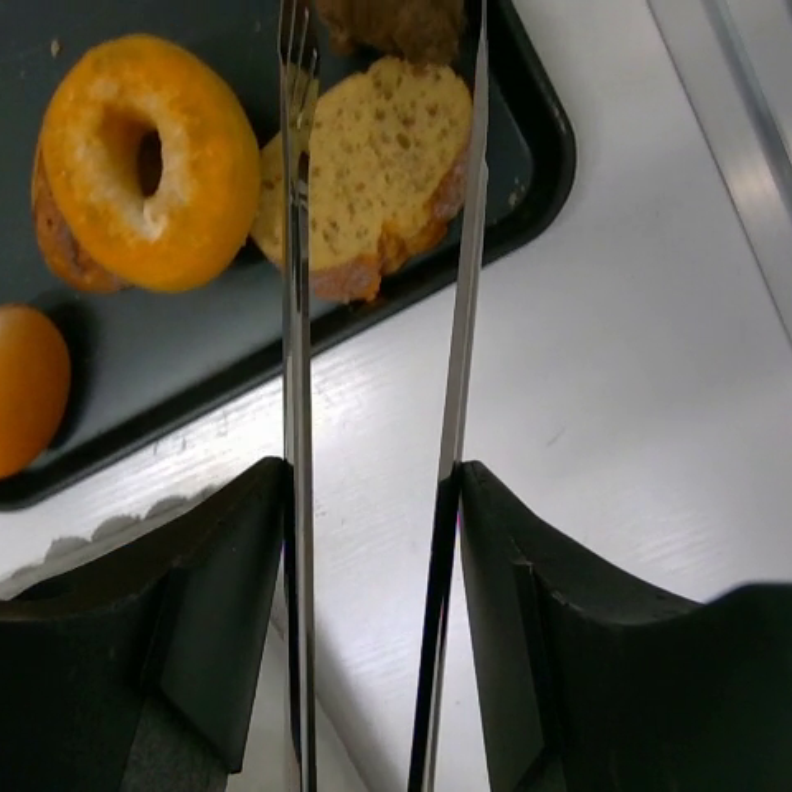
Should the gripper translate right or left in the image frame to increase separation from the bun?
Right.
gripper left or right of the doughnut?
Right.
Straight-line distance from the fingertips of the gripper to the tray slice: greater than 40 centimetres? Yes or no?
No.
In the image, should the doughnut move up or down to reach the bun?
Down.
